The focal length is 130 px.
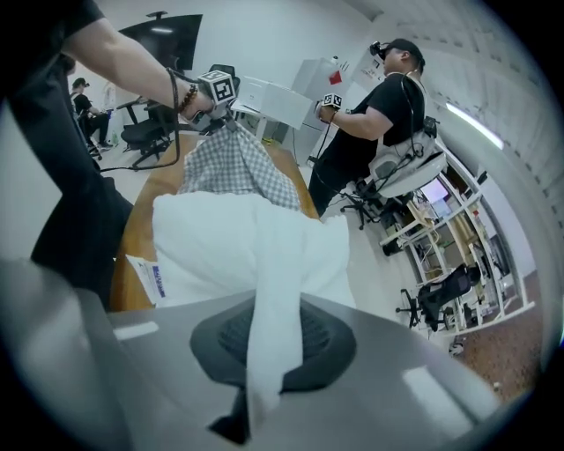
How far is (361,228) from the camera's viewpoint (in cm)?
190.9

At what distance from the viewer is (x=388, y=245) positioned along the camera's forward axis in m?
1.834

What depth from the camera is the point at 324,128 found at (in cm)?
166.4

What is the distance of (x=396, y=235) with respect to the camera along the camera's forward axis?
5.612 feet
